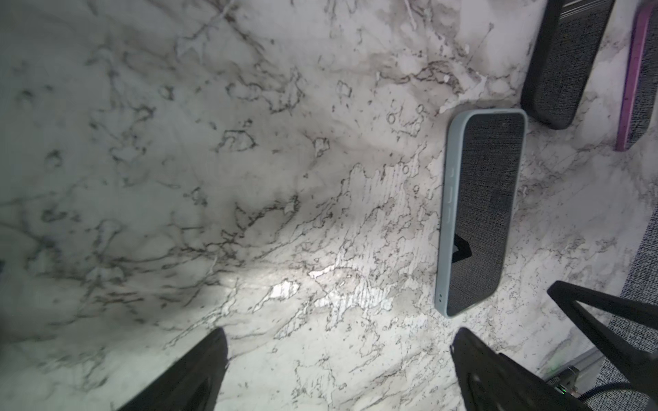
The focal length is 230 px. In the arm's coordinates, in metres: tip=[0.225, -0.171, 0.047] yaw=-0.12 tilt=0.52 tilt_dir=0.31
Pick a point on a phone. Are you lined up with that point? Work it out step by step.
Phone: at (485, 133)
Where the gripper would land: (300, 287)
Offset right in the image: about 0.128 m
Offset up in the image: about 0.081 m
Image right, in the arm's axes = (cos(yaw), sin(yaw)) = (cos(-0.12), sin(-0.12)) = (0.993, -0.120)
Image up, in the arm's axes = (-sin(yaw), cos(yaw)) = (0.120, 0.993)
Move = offset right * image right + offset up * image up = 0.128 * (0.993, -0.120) + 0.081 * (0.120, 0.993) = (0.137, 0.065) m
New position = tip + move = (0.225, -0.171) + (0.137, 0.065) = (0.362, -0.106) m
Length of the move = sqrt(0.137^2 + 0.065^2) = 0.152 m
Lined up (within 0.02 m)? 0.152 >= 0.02, so no
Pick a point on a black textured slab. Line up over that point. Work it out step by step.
Black textured slab: at (574, 23)
Where the gripper would land: (300, 287)
Offset right in the image: about 0.218 m
Offset up in the image: about 0.159 m
Image right, in the arm's axes = (cos(yaw), sin(yaw)) = (cos(-0.12), sin(-0.12)) = (0.993, -0.120)
Image up, in the arm's axes = (-sin(yaw), cos(yaw)) = (0.120, 0.993)
Move = offset right * image right + offset up * image up = 0.218 * (0.993, -0.120) + 0.159 * (0.120, 0.993) = (0.236, 0.132) m
New position = tip + move = (0.225, -0.171) + (0.236, 0.132) = (0.461, -0.039) m
Length of the move = sqrt(0.236^2 + 0.132^2) = 0.270 m
Lined up before the move (within 0.02 m)? 0.270 >= 0.02, so no
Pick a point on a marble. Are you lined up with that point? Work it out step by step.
Marble: at (222, 140)
Where the gripper would land: (300, 287)
Offset right in the image: about -0.032 m
Offset up in the image: about 0.075 m
Image right, in the arm's axes = (cos(yaw), sin(yaw)) = (cos(-0.12), sin(-0.12)) = (0.993, -0.120)
Image up, in the arm's axes = (-sin(yaw), cos(yaw)) = (0.120, 0.993)
Move = offset right * image right + offset up * image up = -0.032 * (0.993, -0.120) + 0.075 * (0.120, 0.993) = (-0.023, 0.078) m
New position = tip + move = (0.225, -0.171) + (-0.023, 0.078) = (0.202, -0.093) m
Length of the move = sqrt((-0.023)^2 + 0.078^2) = 0.081 m
Lined up (within 0.02 m)? 0.081 >= 0.02, so no
